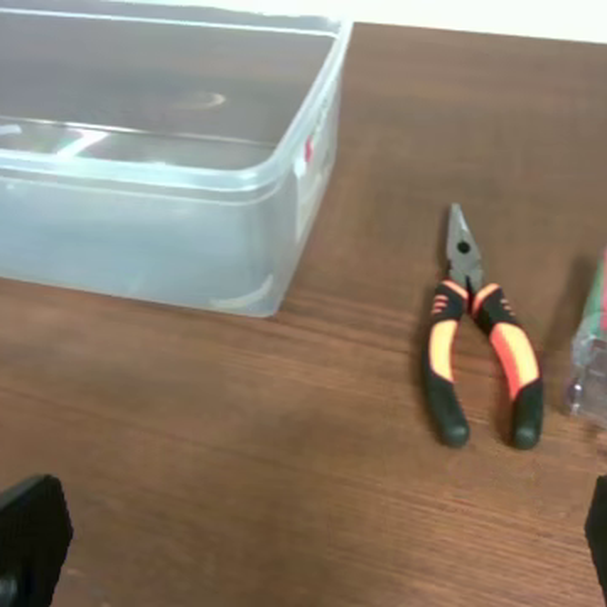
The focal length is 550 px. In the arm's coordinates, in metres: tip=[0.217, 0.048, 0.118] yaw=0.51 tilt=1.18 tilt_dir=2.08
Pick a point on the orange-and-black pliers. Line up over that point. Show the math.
Orange-and-black pliers: at (464, 294)
Where the gripper would land: below the image
Error right in the image ≈ 0.072 m
Error up in the image ≈ 0.158 m
Image right, in the arm's axes = (cos(yaw), sin(yaw)) = (cos(0.51), sin(0.51)) = (0.873, 0.488)
Image up, in the arm's axes = (-sin(yaw), cos(yaw)) = (-0.488, 0.873)
Move = error right × image right + error up × image up = 0.072 × (0.873, 0.488) + 0.158 × (-0.488, 0.873) = (-0.014, 0.173) m
New position = tip + move = (0.217, 0.048) + (-0.014, 0.173) = (0.203, 0.221) m
Distance to move = √((-0.014)² + 0.173²) = 0.174 m
Lined up to begin with (within 0.02 m)? 0.174 ≥ 0.02, so no
